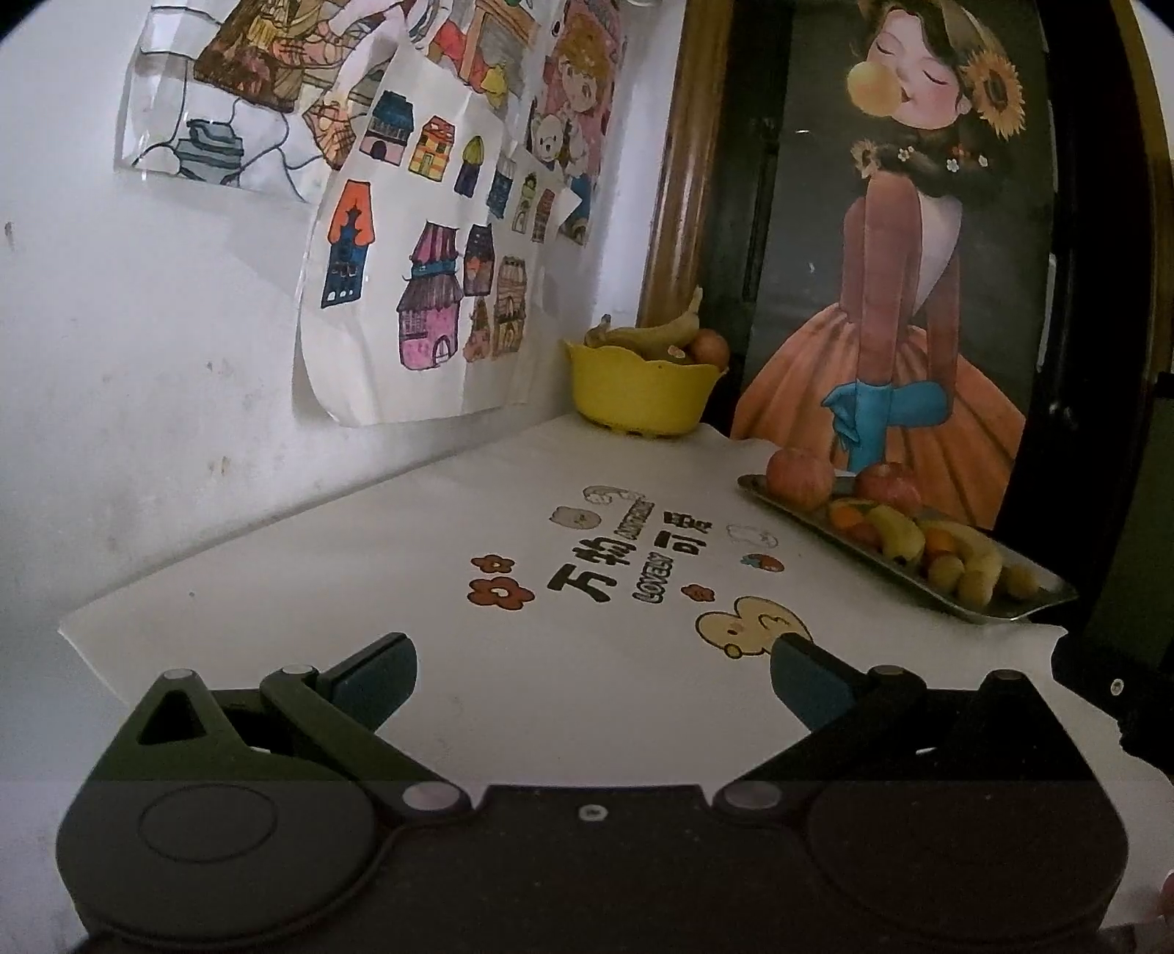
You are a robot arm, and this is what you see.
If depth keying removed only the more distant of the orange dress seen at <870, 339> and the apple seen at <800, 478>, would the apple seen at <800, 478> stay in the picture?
yes
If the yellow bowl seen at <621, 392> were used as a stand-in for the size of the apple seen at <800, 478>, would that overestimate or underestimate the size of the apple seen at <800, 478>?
overestimate
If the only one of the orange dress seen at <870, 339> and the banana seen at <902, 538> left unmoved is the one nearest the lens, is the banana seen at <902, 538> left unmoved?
yes
